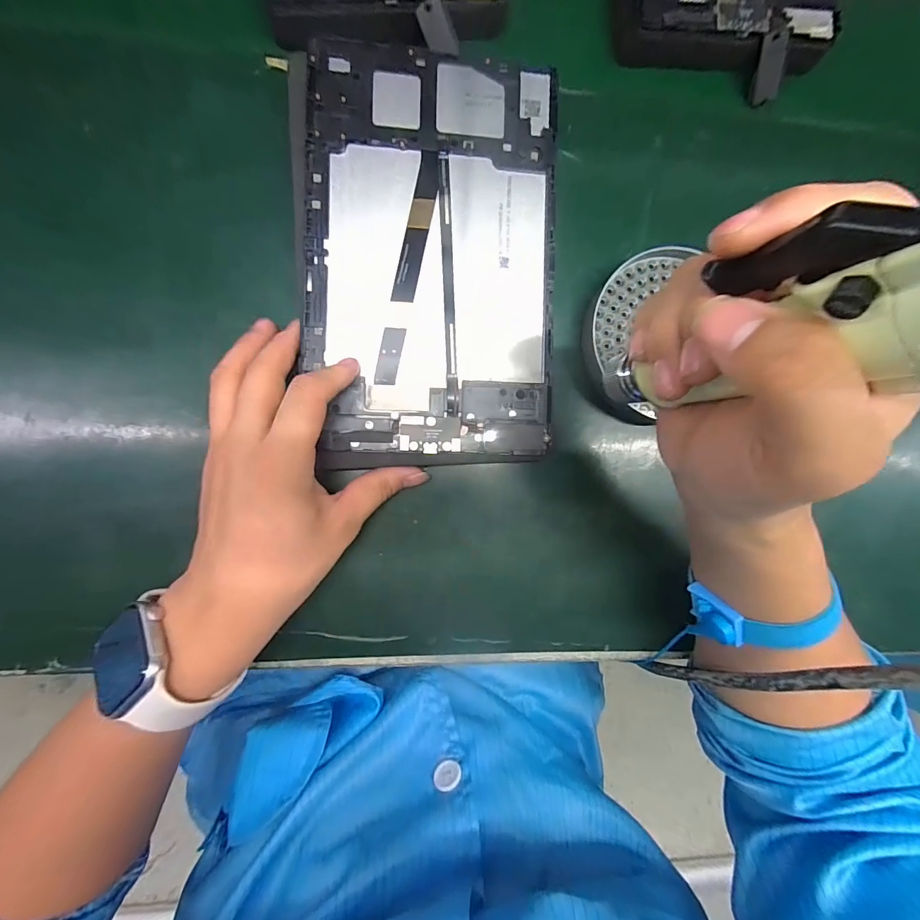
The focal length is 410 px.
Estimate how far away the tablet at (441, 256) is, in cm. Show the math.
Edges: (425, 50), (425, 465)
True size ≈ 24.9 cm
Size in pixels = 465 - 50 = 415 px
Distance = focal length * true size / size in pixels = 410 * 24.9 / 415 = 24.6 cm
